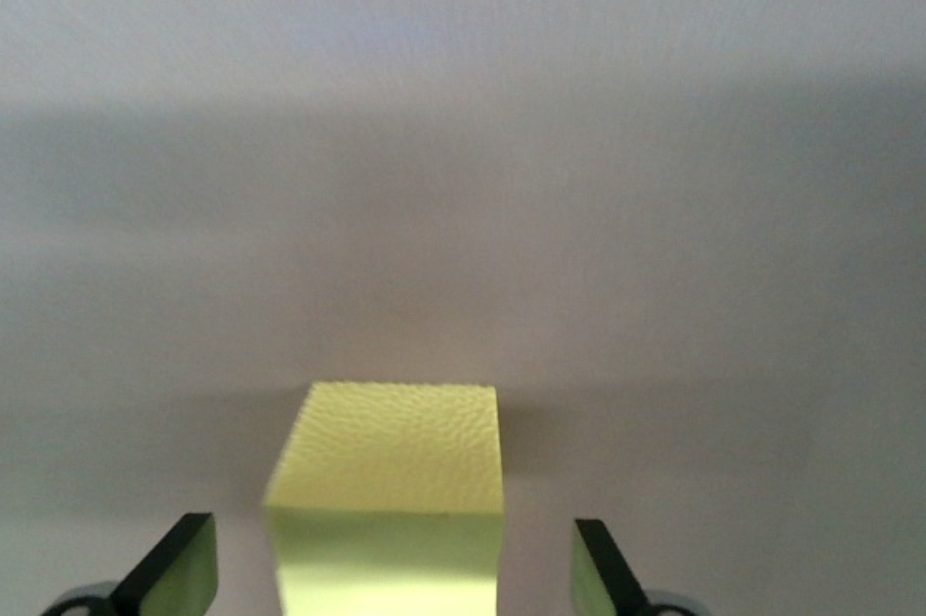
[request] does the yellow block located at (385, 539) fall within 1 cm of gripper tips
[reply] No.
